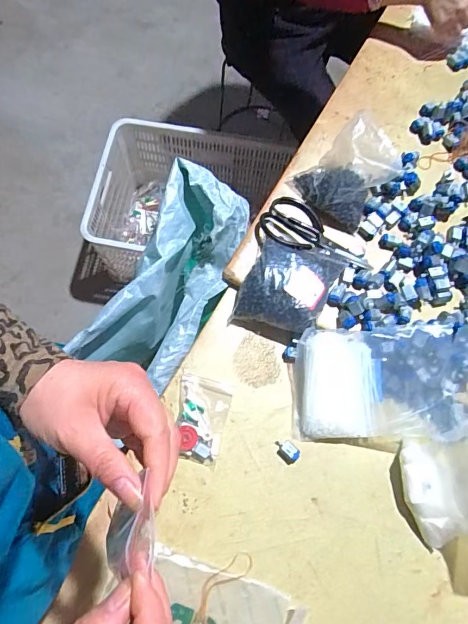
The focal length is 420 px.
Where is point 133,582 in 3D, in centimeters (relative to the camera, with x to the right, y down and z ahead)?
(-5.7, 15.4, 24.0)

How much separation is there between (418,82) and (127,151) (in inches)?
34.91

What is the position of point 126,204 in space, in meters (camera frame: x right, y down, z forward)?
(-0.384, -0.383, 1.479)

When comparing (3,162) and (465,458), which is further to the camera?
(3,162)

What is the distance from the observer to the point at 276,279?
2.042 ft

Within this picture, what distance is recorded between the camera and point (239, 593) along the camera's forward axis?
1.830ft

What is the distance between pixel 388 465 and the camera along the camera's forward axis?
2.002ft

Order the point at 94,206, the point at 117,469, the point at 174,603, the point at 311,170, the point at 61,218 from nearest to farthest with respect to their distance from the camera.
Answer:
1. the point at 117,469
2. the point at 174,603
3. the point at 311,170
4. the point at 94,206
5. the point at 61,218

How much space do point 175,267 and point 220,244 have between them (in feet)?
0.302

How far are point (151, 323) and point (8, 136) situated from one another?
127.7 cm

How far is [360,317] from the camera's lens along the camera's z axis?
0.640 m

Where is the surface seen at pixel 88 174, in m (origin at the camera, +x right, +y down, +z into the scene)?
(-0.530, -0.501, 1.505)

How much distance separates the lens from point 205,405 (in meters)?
0.620

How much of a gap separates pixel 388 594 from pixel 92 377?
1.711 feet

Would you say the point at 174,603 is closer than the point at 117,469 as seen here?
No

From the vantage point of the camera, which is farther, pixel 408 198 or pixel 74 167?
pixel 74 167

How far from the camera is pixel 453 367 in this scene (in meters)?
0.607

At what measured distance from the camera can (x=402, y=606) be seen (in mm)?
562

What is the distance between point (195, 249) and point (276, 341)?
21.5cm

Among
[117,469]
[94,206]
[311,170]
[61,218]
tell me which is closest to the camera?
[117,469]

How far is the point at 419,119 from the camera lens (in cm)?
77.6

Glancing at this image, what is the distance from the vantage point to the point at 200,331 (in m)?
0.655

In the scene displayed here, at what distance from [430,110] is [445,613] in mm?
790
